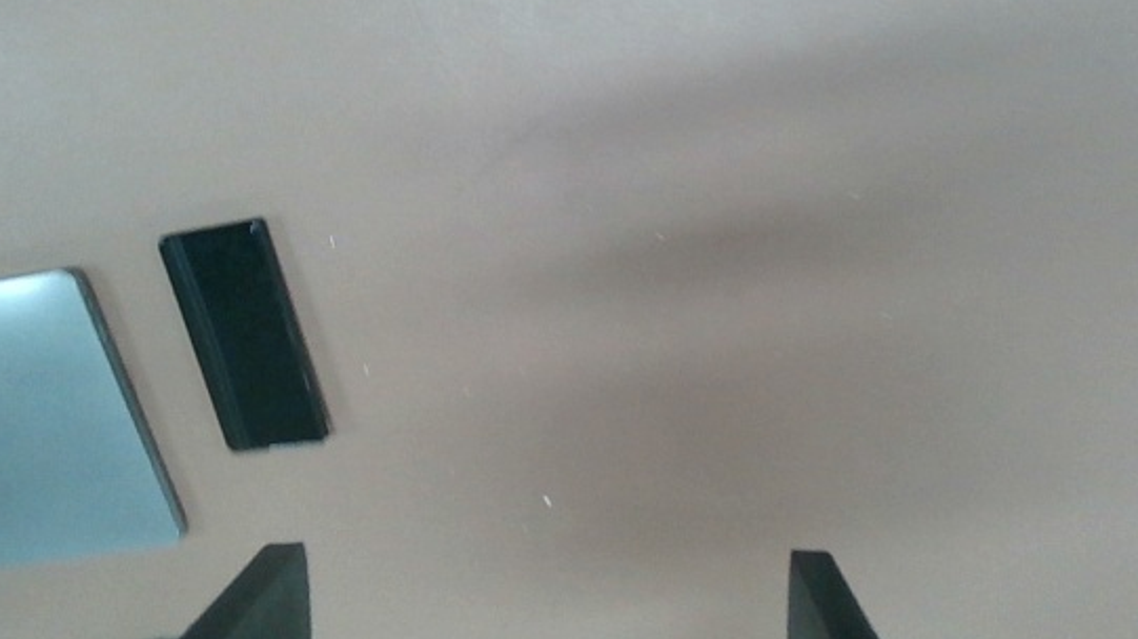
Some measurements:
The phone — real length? The maximum extent of the phone is roughly 6.1 inches.
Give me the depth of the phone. The phone lies at roughly 21.1 inches from the camera.
